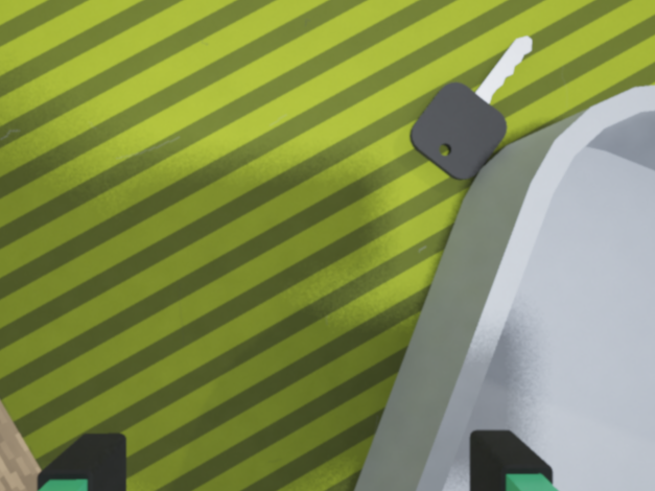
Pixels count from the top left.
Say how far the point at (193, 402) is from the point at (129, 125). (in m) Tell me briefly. It comes to 0.091m.
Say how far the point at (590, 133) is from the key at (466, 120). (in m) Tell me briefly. It comes to 0.054m.
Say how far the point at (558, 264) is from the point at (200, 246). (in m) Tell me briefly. It comes to 0.117m.
